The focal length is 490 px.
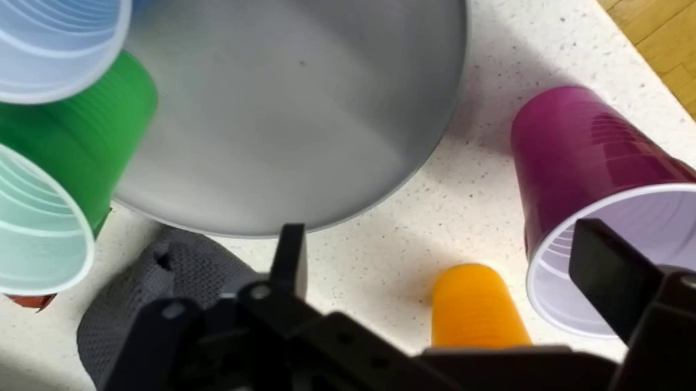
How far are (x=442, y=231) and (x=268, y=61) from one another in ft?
0.562

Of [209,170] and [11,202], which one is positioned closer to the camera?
[11,202]

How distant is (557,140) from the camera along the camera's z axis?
9.44 inches

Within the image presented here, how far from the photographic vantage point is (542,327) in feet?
1.376

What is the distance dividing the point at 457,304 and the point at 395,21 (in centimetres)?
19.7

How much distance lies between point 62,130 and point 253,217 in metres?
0.156

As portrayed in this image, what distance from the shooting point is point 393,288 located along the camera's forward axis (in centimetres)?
39.7

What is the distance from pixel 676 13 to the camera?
1.079 m

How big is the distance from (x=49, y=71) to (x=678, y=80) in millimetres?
1372

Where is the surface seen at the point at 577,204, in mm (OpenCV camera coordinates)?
(90, 4, 194)

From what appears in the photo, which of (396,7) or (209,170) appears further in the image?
(209,170)

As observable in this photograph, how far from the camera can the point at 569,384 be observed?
0.086 metres

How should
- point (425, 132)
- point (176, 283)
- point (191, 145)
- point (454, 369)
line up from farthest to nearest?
point (176, 283), point (191, 145), point (425, 132), point (454, 369)

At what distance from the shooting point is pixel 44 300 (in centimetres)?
35.8

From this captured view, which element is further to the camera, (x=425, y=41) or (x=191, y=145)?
(x=191, y=145)

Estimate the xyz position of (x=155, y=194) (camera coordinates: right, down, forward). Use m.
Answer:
(-0.130, -0.001, 0.334)

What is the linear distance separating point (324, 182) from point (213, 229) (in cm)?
8.8

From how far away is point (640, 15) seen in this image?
3.571 feet

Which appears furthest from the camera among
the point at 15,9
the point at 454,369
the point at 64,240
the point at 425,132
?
the point at 425,132

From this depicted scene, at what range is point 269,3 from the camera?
257 millimetres

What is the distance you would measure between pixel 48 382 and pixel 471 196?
462mm

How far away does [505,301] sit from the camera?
0.353 meters

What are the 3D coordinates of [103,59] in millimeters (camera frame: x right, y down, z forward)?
(-76, -42, 152)
